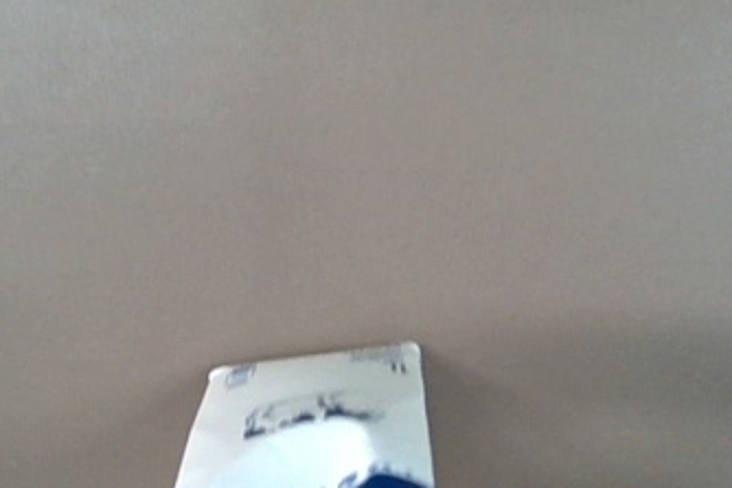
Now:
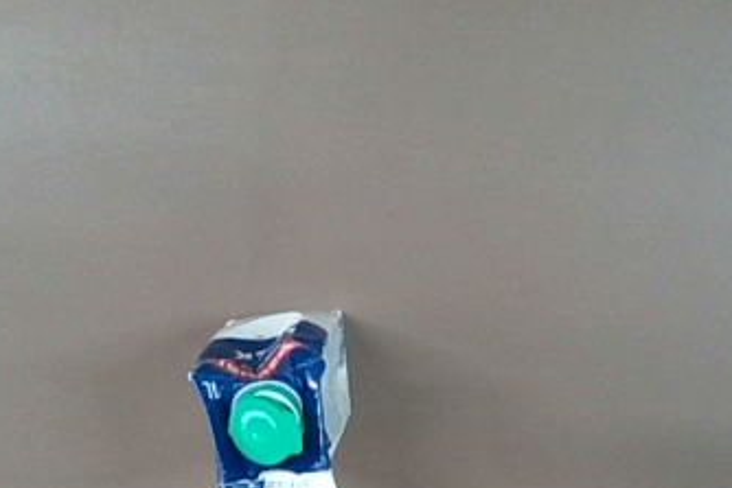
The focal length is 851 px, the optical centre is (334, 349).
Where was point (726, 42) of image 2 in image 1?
out of view
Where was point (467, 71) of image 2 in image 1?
out of view
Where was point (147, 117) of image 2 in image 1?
[53, 1]
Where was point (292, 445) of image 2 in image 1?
out of view
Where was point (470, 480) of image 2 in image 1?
out of view
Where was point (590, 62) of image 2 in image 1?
out of view
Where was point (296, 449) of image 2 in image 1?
out of view
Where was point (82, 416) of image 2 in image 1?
out of view
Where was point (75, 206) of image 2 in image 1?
out of view
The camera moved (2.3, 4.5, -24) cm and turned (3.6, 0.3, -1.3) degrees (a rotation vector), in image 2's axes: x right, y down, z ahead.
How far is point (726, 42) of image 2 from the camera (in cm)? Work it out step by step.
Same point in image 1: out of view, so can't triangulate
Depth by eye ≈ 50.8 cm
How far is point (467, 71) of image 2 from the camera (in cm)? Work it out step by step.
Same point in image 1: out of view, so can't triangulate
Depth by eye ≈ 51.7 cm
